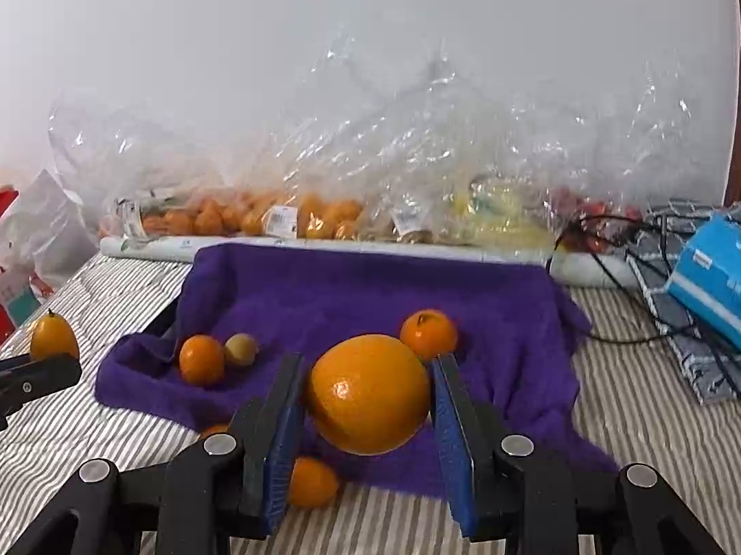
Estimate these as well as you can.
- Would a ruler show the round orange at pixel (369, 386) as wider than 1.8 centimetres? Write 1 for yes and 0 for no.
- 1
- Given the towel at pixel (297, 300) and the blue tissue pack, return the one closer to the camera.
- the blue tissue pack
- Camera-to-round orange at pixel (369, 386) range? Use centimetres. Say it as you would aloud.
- ten centimetres
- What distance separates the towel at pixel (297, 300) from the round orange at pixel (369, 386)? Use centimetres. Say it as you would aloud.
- thirty-one centimetres
